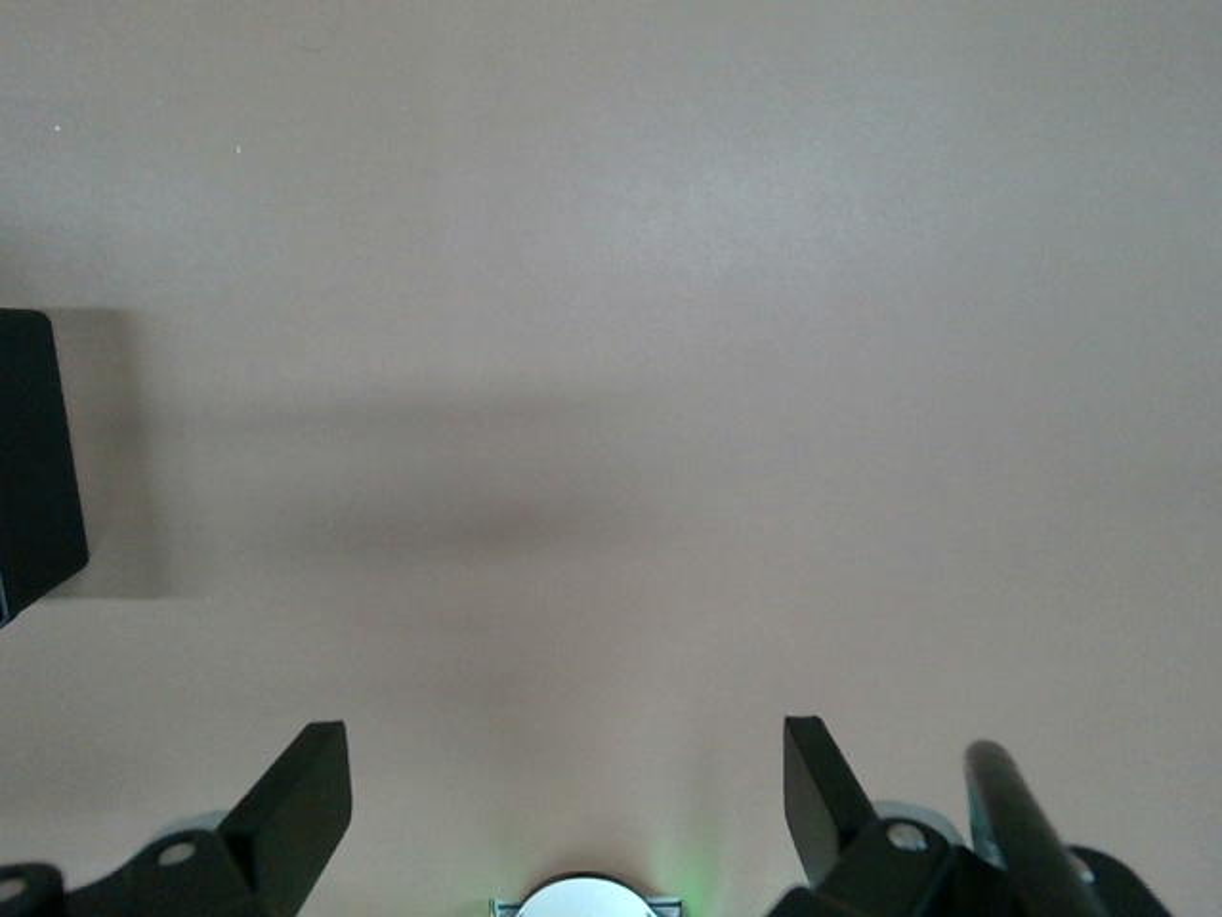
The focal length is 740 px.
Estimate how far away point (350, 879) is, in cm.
71.9
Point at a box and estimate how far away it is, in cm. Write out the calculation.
Location: (35, 461)
Edges: (44, 314), (44, 595)
Size in pixels = 595 - 314 = 281 px
Real size ≈ 22.4 cm
Depth = focal length * real size / size in pixels = 740 * 22.4 / 281 = 59.0 cm
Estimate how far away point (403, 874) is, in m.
0.716
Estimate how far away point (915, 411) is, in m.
0.606
